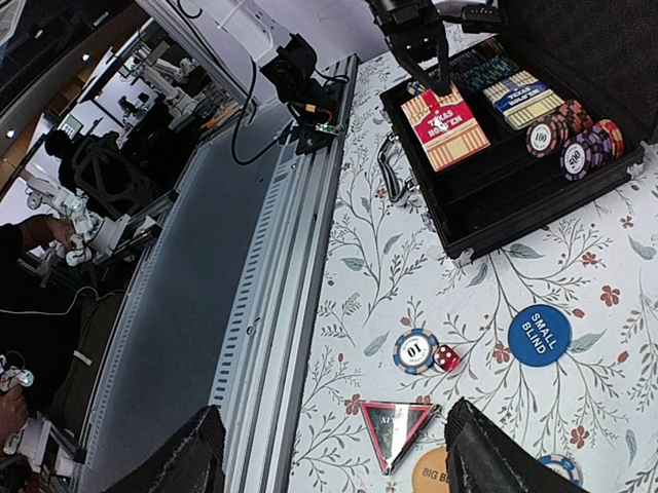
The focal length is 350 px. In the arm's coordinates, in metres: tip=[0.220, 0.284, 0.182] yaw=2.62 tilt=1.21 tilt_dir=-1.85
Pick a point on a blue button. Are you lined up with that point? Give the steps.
Blue button: at (540, 331)
Going straight down, the gripper lands at: (468, 448)
Gap right in the image ≈ 0.071 m
Gap up in the image ≈ 0.071 m
Image right, in the arm's axes = (cos(yaw), sin(yaw)) = (cos(2.62), sin(2.62)) = (-0.867, 0.498)
Image up, in the arm's axes = (-sin(yaw), cos(yaw)) = (-0.498, -0.867)
Move = gap right × image right + gap up × image up = 0.071 × (-0.867, 0.498) + 0.071 × (-0.498, -0.867) = (-0.097, -0.026) m
New position = tip + move = (0.220, 0.284) + (-0.097, -0.026) = (0.123, 0.258) m
Length of the move = √((-0.097)² + (-0.026)²) = 0.100 m
Lined up (within 0.02 m)? 0.100 ≥ 0.02, so no
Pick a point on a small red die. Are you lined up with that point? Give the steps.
Small red die: at (446, 358)
Going straight down, the gripper lands at: (468, 448)
Gap right in the image ≈ -0.005 m
Gap up in the image ≈ 0.073 m
Image right, in the arm's axes = (cos(yaw), sin(yaw)) = (cos(2.62), sin(2.62)) = (-0.867, 0.498)
Image up, in the arm's axes = (-sin(yaw), cos(yaw)) = (-0.498, -0.867)
Move = gap right × image right + gap up × image up = -0.005 × (-0.867, 0.498) + 0.073 × (-0.498, -0.867) = (-0.032, -0.066) m
New position = tip + move = (0.220, 0.284) + (-0.032, -0.066) = (0.188, 0.218) m
Length of the move = √((-0.032)² + (-0.066)²) = 0.073 m
Lined up (within 0.02 m)? 0.073 ≥ 0.02, so no
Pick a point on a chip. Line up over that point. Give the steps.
Chip: at (416, 344)
Going straight down, the gripper lands at: (468, 448)
Gap right in the image ≈ -0.028 m
Gap up in the image ≈ 0.093 m
Image right, in the arm's axes = (cos(yaw), sin(yaw)) = (cos(2.62), sin(2.62)) = (-0.867, 0.498)
Image up, in the arm's axes = (-sin(yaw), cos(yaw)) = (-0.498, -0.867)
Move = gap right × image right + gap up × image up = -0.028 × (-0.867, 0.498) + 0.093 × (-0.498, -0.867) = (-0.022, -0.095) m
New position = tip + move = (0.220, 0.284) + (-0.022, -0.095) = (0.198, 0.189) m
Length of the move = √((-0.022)² + (-0.095)²) = 0.098 m
Lined up before moving (within 0.02 m)? 0.098 ≥ 0.02, so no
